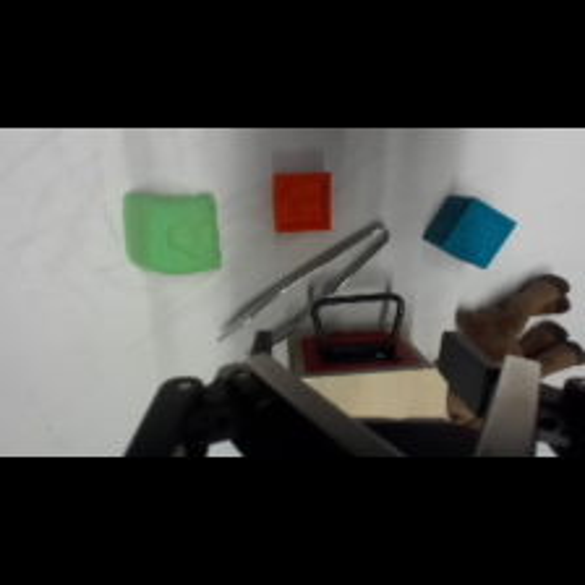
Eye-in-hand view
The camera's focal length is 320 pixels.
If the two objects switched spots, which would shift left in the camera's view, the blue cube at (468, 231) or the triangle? The blue cube.
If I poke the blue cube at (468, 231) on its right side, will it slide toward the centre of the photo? Yes.
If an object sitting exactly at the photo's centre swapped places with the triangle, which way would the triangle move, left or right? Right.
